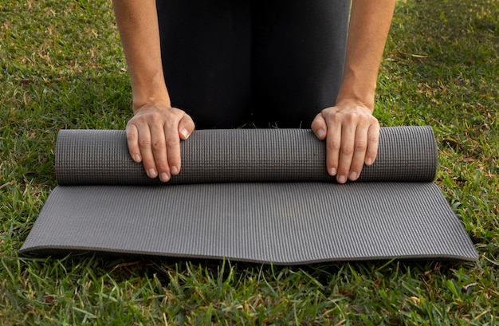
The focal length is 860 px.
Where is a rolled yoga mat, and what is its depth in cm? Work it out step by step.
Position in the image: (250, 200)
Opposite edges: (49, 197), (451, 210)
Span in the image = sqrt((451 - 49)**2 + (210 - 197)**2) = 402 px
True span ~ 59.0 cm
Depth = focal length * true span / span in the image = 860 * 59.0 / 402 = 126.2 cm
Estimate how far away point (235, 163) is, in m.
1.308
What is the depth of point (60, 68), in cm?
180.4
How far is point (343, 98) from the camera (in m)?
1.375
